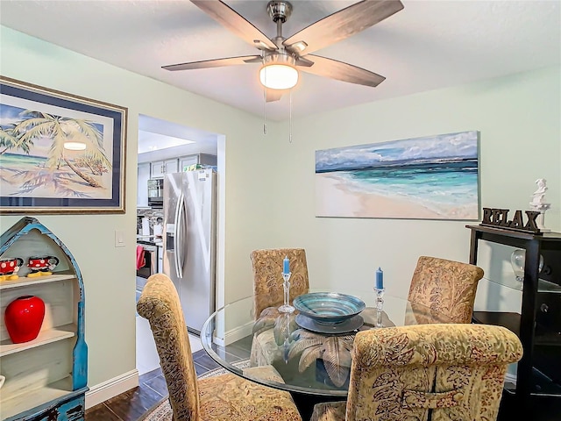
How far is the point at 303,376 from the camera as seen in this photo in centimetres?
135

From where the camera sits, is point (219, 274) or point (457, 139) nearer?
point (457, 139)

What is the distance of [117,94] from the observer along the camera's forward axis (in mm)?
2354

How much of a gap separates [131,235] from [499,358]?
240 cm

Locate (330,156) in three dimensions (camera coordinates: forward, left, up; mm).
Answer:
(3387, -545, 583)

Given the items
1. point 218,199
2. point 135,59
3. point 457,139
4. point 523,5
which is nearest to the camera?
point 523,5

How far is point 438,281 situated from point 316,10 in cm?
186

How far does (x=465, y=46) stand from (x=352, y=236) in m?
1.86

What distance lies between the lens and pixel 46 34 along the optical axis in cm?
190

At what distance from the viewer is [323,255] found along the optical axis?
3.45 m

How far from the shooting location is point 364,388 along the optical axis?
0.93 m

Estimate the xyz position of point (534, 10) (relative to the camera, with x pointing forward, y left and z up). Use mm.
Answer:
(1596, -1294, 1021)

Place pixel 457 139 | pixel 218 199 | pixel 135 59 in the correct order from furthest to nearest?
pixel 218 199 → pixel 457 139 → pixel 135 59

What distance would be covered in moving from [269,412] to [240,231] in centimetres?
219

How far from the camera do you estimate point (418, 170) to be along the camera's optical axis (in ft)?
9.32

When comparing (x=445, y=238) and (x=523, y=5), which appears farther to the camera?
(x=445, y=238)

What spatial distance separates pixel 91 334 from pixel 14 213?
0.97 metres

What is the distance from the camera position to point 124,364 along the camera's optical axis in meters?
2.41

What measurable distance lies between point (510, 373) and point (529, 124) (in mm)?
1905

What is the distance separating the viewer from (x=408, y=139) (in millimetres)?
2916

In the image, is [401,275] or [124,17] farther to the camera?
[401,275]

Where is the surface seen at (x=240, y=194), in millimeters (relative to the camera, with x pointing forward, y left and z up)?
(3428, 437, 178)

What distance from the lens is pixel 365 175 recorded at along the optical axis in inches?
123
